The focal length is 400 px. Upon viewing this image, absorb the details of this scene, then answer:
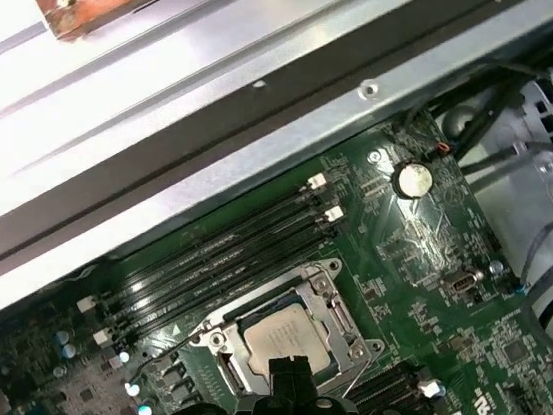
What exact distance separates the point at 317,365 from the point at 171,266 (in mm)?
104

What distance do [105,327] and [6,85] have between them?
17.5 centimetres

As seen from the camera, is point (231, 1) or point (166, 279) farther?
point (231, 1)

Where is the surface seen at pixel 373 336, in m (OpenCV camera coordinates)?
(0.059, 0.078, 0.239)

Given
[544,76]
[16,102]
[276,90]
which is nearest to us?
[276,90]

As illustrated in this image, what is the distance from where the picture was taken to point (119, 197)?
8.8cm

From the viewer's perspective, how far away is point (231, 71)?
0.874 ft

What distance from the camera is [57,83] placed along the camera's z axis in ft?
0.853

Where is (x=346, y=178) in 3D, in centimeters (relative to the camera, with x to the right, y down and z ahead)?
(4.2, -1.7, 24.2)

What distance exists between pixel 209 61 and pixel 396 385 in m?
0.236

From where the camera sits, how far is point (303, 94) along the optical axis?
0.291ft

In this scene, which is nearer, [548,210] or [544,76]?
[544,76]

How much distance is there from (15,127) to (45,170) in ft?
0.113

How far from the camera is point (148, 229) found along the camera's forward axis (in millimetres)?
89

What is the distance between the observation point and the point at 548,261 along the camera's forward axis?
258 mm

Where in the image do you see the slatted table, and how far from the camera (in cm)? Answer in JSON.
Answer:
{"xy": [99, 106], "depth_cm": 26.1}

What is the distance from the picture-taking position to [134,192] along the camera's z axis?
0.088 m

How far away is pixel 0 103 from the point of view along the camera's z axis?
25.8cm
